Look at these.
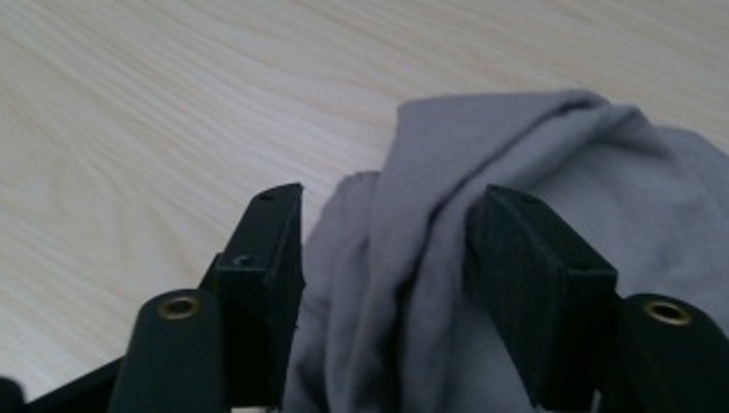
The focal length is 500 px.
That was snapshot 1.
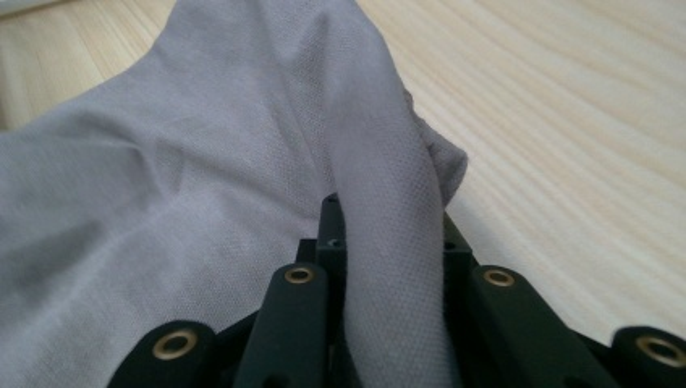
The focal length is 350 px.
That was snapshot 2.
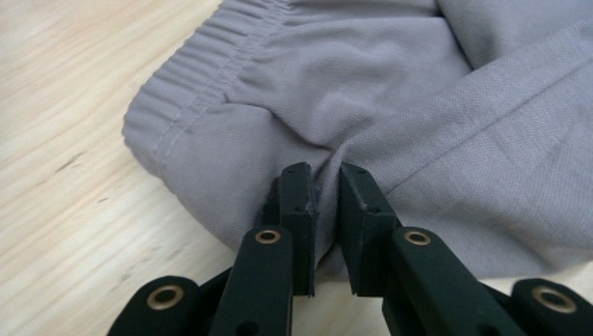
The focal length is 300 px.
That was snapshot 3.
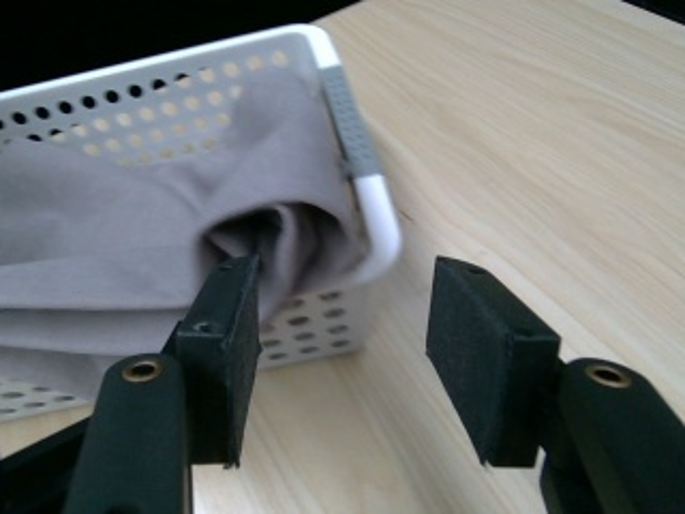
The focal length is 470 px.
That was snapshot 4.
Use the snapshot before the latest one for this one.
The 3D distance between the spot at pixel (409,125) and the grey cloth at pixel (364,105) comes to 23 mm.
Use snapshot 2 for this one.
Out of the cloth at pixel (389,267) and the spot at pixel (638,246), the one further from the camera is the spot at pixel (638,246).
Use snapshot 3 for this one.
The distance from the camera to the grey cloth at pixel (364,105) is 124 mm.
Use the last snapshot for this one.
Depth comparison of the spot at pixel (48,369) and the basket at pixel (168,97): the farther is the basket at pixel (168,97).
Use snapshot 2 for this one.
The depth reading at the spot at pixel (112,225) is 123 mm.
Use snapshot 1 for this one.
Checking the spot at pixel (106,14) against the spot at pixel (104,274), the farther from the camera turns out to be the spot at pixel (106,14).
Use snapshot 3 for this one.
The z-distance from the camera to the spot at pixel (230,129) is 121 mm.
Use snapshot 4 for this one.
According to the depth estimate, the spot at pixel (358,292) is 166 mm from the camera.
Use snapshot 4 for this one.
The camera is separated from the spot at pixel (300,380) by 214 mm.
